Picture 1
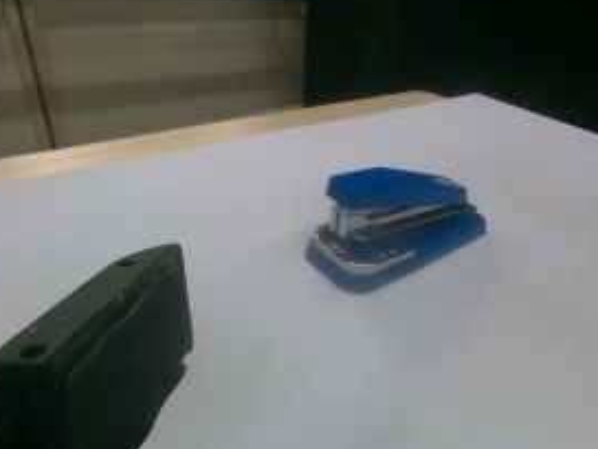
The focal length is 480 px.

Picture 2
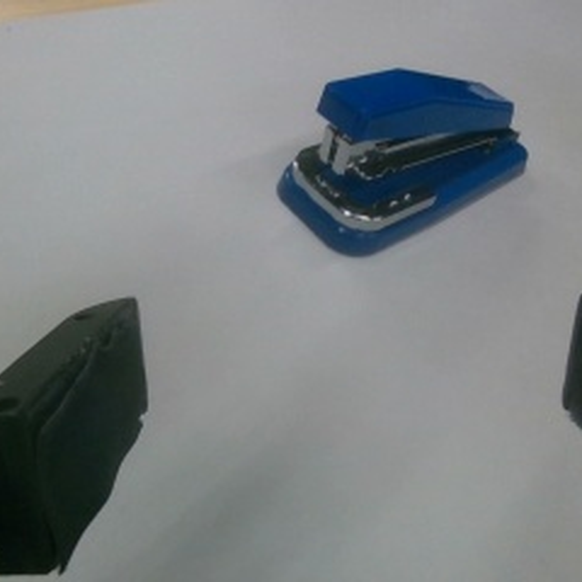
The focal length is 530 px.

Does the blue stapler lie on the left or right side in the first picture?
right
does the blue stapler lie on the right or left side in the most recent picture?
right
